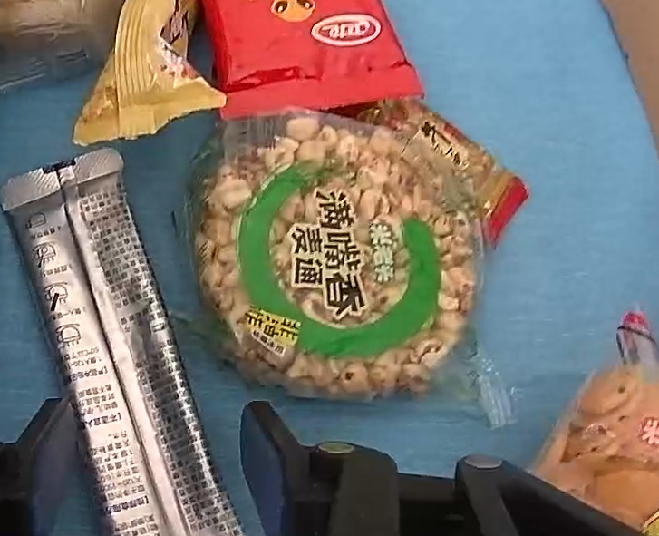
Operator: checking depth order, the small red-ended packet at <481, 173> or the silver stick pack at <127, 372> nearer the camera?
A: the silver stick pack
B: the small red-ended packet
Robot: A
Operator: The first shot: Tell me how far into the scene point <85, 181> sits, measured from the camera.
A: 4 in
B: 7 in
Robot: B
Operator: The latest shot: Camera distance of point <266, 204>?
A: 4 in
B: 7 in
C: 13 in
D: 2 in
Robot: B
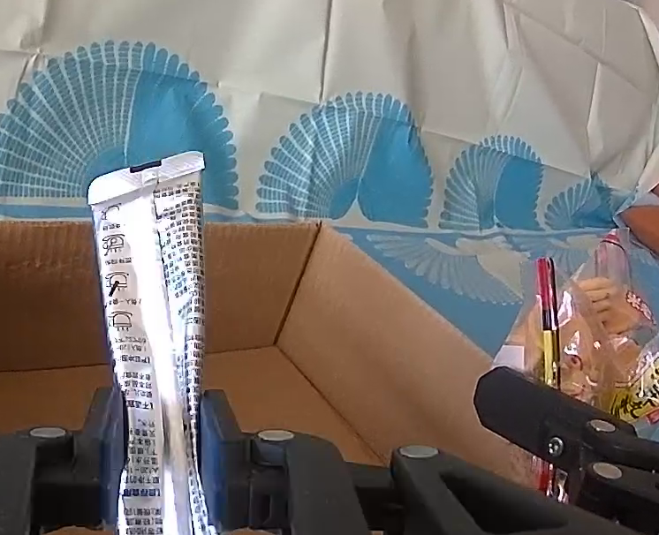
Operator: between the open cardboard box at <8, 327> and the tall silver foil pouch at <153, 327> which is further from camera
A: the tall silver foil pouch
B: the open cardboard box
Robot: B
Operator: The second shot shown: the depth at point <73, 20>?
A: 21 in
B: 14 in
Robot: A
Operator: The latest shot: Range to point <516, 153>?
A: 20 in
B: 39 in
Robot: B
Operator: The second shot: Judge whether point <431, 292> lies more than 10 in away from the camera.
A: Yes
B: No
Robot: A
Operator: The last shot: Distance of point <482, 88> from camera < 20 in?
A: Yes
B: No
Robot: B
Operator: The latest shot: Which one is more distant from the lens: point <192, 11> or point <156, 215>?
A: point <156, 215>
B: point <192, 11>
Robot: B
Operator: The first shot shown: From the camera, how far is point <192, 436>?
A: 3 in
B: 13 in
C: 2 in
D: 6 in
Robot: D
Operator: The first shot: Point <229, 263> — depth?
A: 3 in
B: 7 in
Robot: B
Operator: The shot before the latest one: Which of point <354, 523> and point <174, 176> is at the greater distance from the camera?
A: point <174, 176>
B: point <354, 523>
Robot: A
